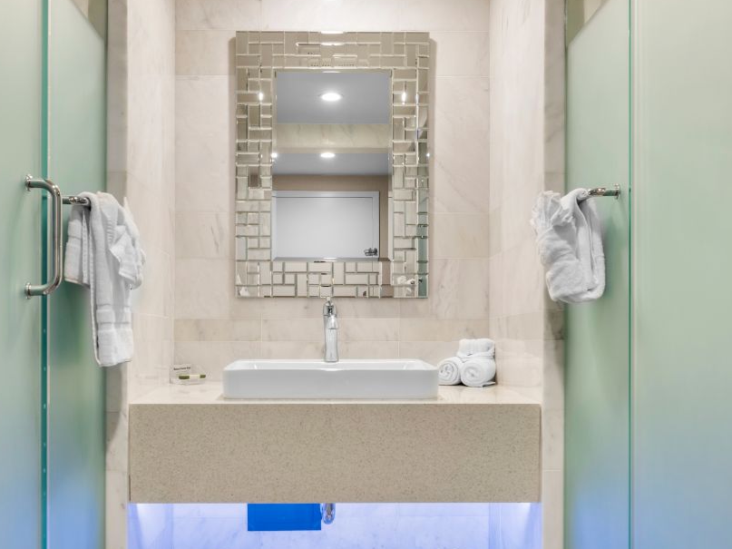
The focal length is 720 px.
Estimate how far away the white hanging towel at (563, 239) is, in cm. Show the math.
Opposite edges: (556, 192), (580, 302)
Physical size ≈ 26.8 cm
Apparent size = sqrt((580 - 556)^2 + (302 - 192)^2) = 113 px
Distance = focal length * physical size / apparent size = 720 * 26.8 / 113 = 170.8 cm
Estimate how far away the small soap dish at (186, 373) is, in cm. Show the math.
Opposite edges: (170, 374), (206, 374)
Physical size ≈ 13.0 cm
Apparent size = 206 - 170 = 36 px
Distance = focal length * physical size / apparent size = 720 * 13.0 / 36 = 260.0 cm
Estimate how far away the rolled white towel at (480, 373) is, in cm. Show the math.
Opposite edges: (460, 373), (496, 373)
Physical size ≈ 11.9 cm
Apparent size = 496 - 460 = 36 px
Distance = focal length * physical size / apparent size = 720 * 11.9 / 36 = 238.0 cm
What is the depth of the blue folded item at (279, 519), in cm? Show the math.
Opposite edges: (246, 517), (322, 517)
Physical size ≈ 24.4 cm
Apparent size = 322 - 246 = 76 px
Distance = focal length * physical size / apparent size = 720 * 24.4 / 76 = 231.2 cm
